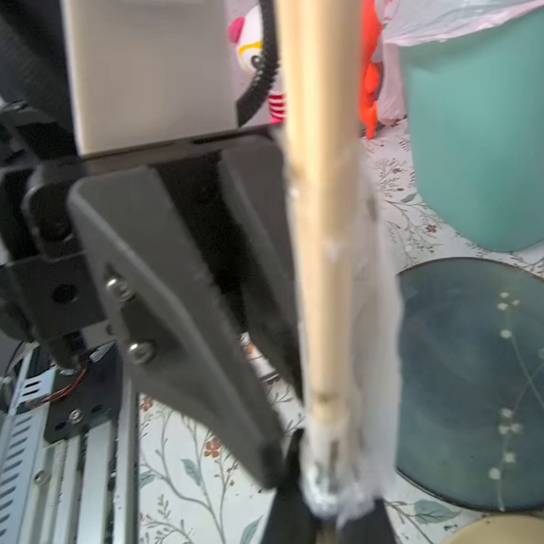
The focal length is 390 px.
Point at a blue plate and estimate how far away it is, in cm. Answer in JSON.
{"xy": [510, 370], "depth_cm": 33.0}
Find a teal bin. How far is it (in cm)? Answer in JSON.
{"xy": [518, 101], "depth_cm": 31.7}
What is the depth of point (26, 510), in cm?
33.4
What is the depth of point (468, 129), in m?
0.363
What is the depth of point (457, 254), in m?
0.450
